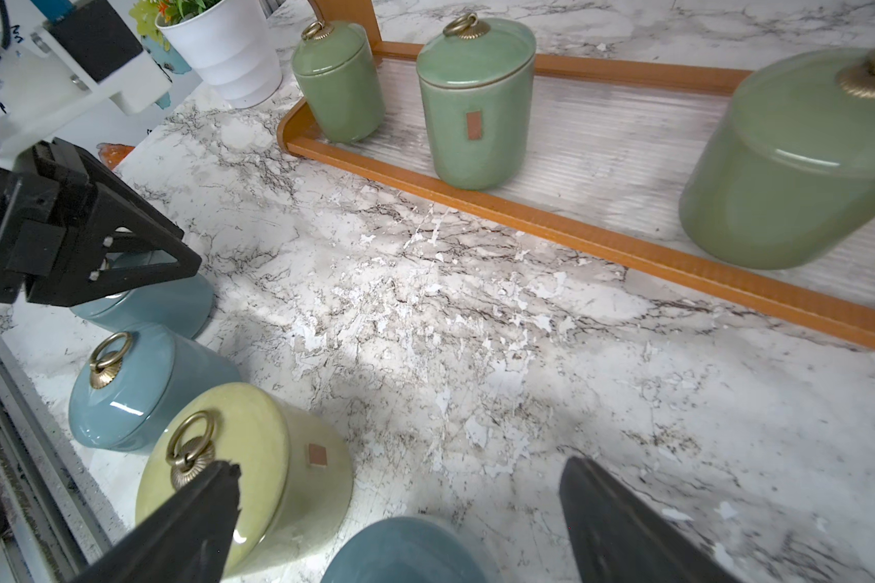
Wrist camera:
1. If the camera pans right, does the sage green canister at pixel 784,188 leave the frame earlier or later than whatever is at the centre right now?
Later.
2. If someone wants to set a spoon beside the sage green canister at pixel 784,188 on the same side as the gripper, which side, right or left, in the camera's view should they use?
Left.
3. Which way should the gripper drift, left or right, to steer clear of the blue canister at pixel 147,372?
Right.
